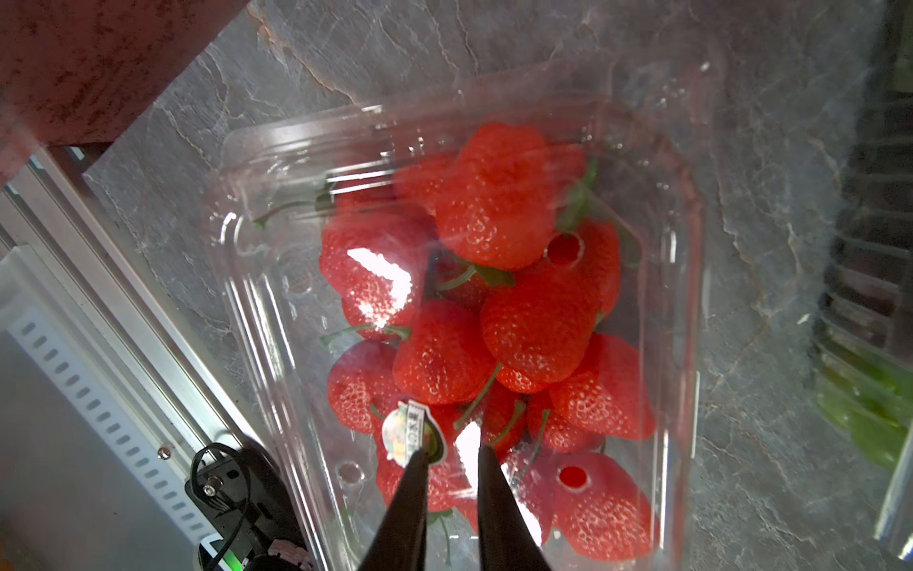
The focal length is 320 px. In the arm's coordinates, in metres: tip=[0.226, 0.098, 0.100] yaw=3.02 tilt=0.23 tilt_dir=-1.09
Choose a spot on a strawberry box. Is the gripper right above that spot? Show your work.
Strawberry box: pixel (494, 296)
Where the gripper would land: (463, 403)
Error right in the picture ≈ 0.011 m
Error up in the picture ≈ 0.040 m
Picture right, in the arm's axes = (cos(yaw), sin(yaw)) = (cos(3.02), sin(3.02)) = (-0.993, 0.121)
Picture up, in the arm's axes = (-sin(yaw), cos(yaw)) = (-0.121, -0.993)
Move = error right × picture right + error up × picture up = 0.011 × (-0.993, 0.121) + 0.040 × (-0.121, -0.993) = (-0.016, -0.038) m
Target = tip + move = (0.226, 0.098) + (-0.016, -0.038) = (0.210, 0.060) m
Length of the move = √((-0.016)² + (-0.038)²) = 0.041 m
Lined up (within 0.02 m)? 0.041 ≥ 0.02, so no
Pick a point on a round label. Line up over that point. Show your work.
Round label: pixel (410, 433)
Where the gripper would land: (463, 403)
Error right in the picture ≈ -0.013 m
Error up in the picture ≈ 0.007 m (measured in the arm's xy plane; from this camera angle, the point appears below the landing spot)
Picture right, in the arm's axes = (cos(yaw), sin(yaw)) = (cos(3.02), sin(3.02)) = (-0.993, 0.121)
Picture up, in the arm's axes = (-sin(yaw), cos(yaw)) = (-0.121, -0.993)
Move = error right × picture right + error up × picture up = -0.013 × (-0.993, 0.121) + 0.007 × (-0.121, -0.993) = (0.012, -0.009) m
Target = tip + move = (0.226, 0.098) + (0.012, -0.009) = (0.238, 0.089) m
Length of the move = √(0.012² + (-0.009)²) = 0.015 m
Lined up already (within 0.02 m)? 0.015 < 0.02, so yes
